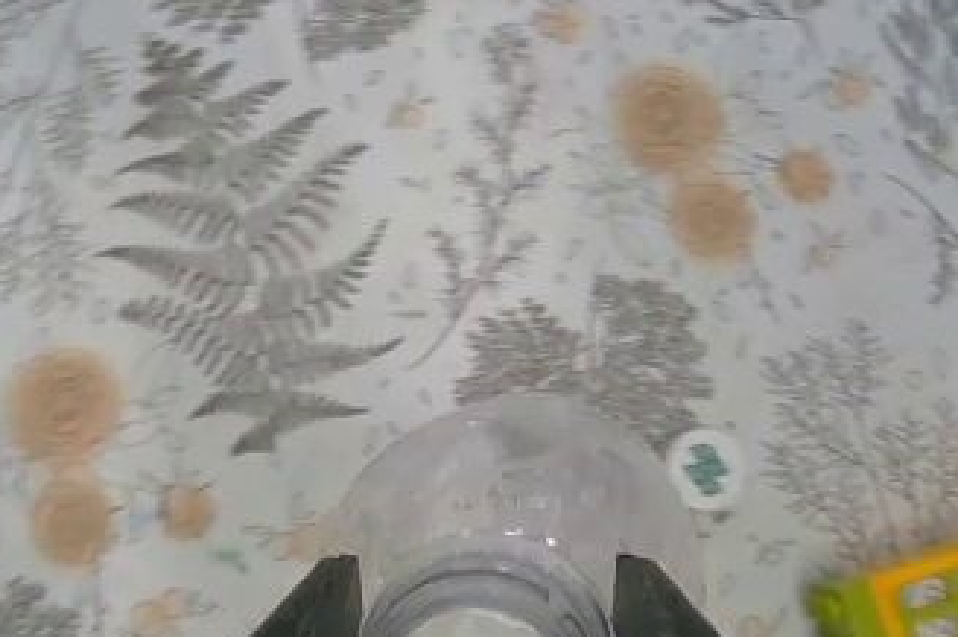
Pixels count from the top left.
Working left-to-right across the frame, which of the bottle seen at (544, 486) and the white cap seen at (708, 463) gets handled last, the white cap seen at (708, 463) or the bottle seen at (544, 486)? the white cap
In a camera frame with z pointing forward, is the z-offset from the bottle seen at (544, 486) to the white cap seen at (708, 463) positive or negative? positive
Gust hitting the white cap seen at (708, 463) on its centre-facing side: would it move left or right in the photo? right
